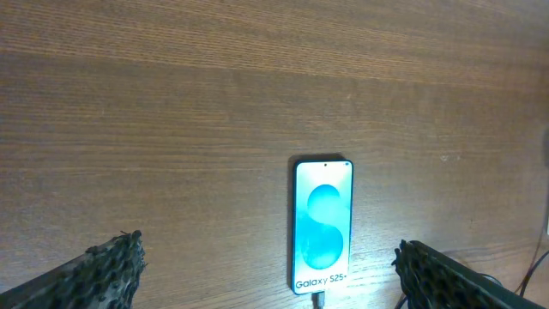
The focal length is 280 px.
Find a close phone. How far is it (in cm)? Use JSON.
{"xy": [322, 177], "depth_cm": 32.0}
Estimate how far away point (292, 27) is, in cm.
30.4
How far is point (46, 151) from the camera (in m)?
0.24
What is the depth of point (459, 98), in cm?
39.6
